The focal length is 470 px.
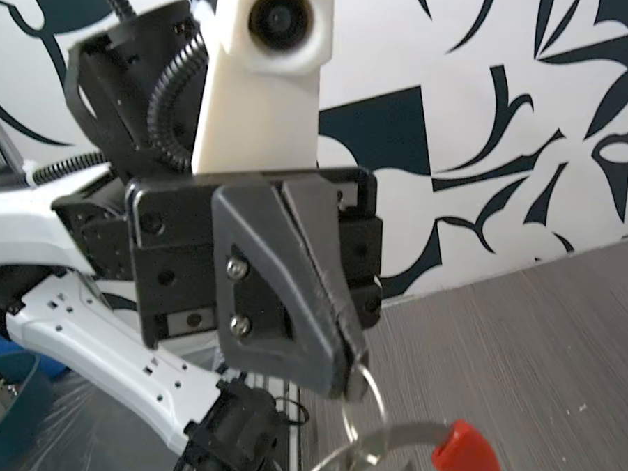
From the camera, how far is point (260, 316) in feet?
0.583

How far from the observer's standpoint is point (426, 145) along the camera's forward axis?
0.679 m

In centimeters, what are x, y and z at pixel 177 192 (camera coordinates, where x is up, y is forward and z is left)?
(1.4, 17.0, 4.6)

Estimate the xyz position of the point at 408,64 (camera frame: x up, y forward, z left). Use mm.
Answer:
(216, 619, -129)

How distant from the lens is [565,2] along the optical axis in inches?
22.89

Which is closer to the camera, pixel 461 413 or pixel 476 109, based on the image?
pixel 461 413

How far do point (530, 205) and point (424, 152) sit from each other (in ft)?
0.690

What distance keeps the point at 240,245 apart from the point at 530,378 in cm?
51.6

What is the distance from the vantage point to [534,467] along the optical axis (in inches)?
18.50

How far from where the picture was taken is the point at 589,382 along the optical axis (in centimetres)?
52.5

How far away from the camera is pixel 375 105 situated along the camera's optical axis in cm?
64.7

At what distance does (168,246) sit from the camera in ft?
0.587

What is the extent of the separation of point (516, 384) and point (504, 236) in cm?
28.3

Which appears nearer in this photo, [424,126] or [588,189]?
[424,126]

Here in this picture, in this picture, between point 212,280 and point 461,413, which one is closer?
point 212,280

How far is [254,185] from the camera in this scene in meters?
0.172
